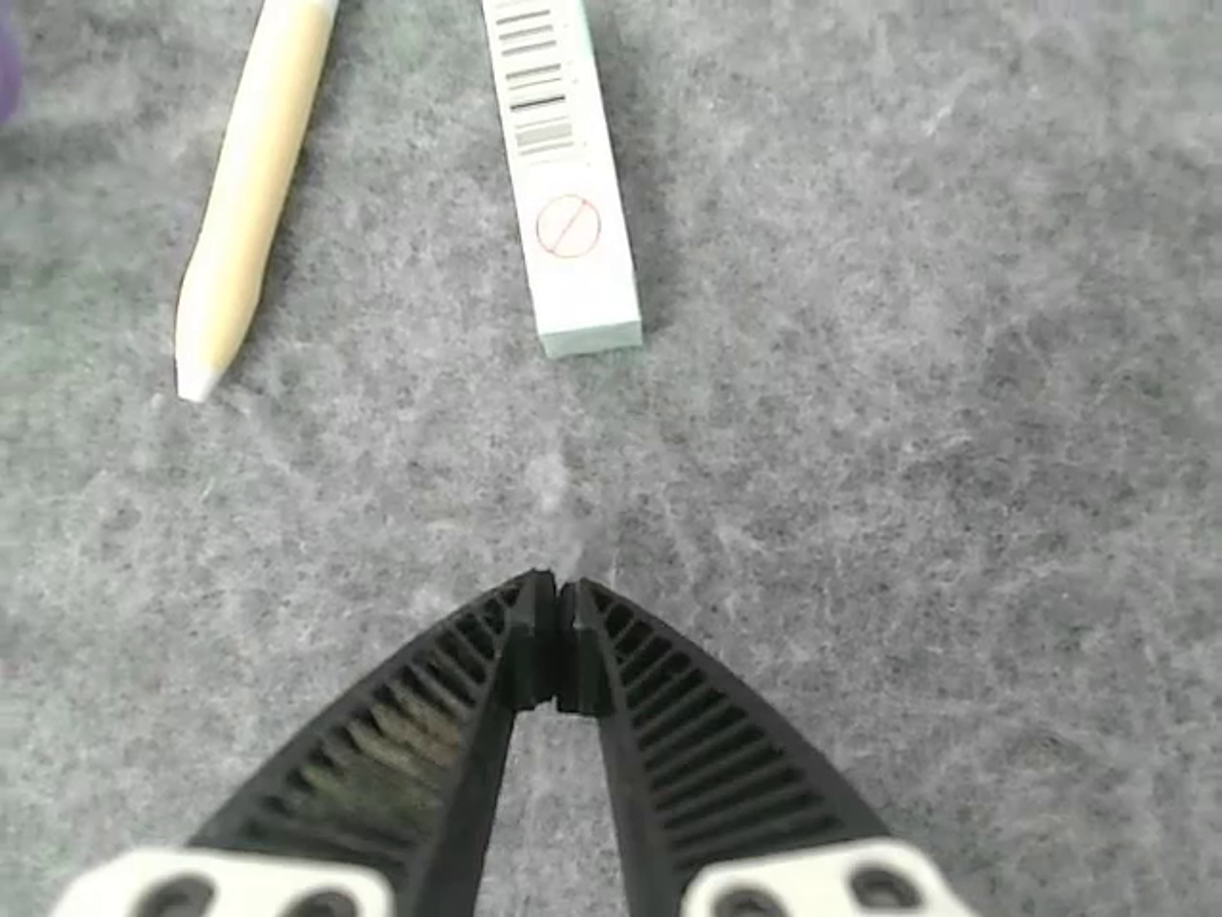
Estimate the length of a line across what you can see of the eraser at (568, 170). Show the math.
Actual span ≈ 1.6 cm
Endpoints: (512, 181), (614, 163)
Span in pixels = √((614 - 512)² + (181 - 163)²) = 104 px
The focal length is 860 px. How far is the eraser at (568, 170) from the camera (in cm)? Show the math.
Depth = focal length · actual span / span in pixels = 860 · 1.6 / 104 = 13.2 cm
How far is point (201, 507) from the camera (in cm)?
14.0
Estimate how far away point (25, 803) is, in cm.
13.4
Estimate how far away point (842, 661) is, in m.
0.135
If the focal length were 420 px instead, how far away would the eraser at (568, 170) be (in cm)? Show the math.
Depth = focal length · actual span / span in pixels = 420 · 1.6 / 104 = 6.5 cm
